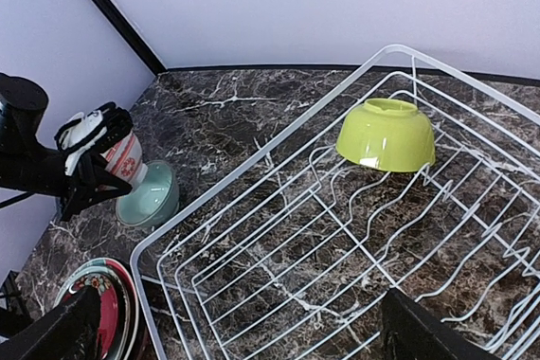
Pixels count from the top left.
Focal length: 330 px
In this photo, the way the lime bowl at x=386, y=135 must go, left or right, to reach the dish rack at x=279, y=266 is left.
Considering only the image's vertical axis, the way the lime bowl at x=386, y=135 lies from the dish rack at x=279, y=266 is up.
